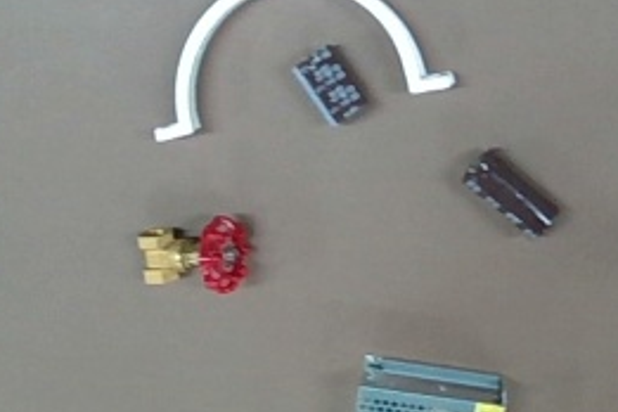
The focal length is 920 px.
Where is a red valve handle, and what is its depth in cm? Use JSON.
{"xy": [223, 242], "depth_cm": 60.8}
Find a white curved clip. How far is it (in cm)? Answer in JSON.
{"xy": [417, 79], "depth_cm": 58.7}
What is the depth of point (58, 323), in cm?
66.8
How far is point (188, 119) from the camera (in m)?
0.606
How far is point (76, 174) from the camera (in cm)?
64.4
